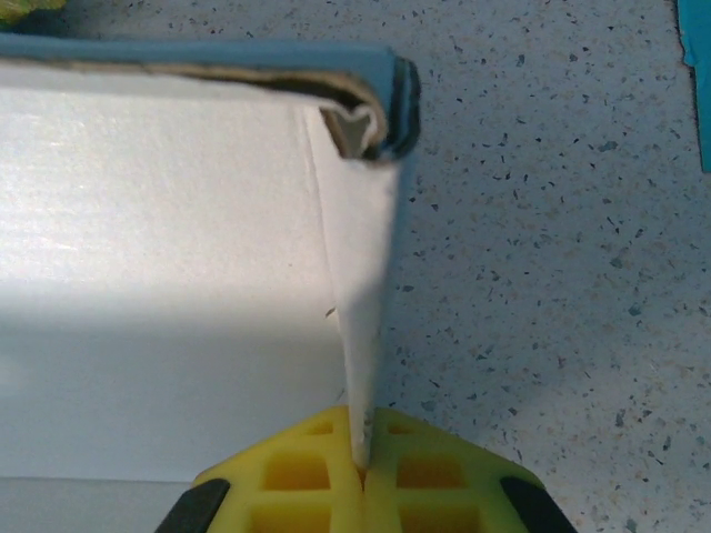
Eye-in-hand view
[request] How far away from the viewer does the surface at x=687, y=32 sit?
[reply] 6.6in.
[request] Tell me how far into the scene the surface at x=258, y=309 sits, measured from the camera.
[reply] 5.4in.
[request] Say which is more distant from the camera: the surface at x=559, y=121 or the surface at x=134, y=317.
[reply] The surface at x=559, y=121.
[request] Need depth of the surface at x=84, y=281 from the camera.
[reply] 5.3in.
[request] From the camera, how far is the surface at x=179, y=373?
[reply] 5.3in.
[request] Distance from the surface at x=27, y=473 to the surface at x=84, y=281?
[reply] 2.4in.
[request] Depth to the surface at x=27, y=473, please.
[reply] 5.2in.
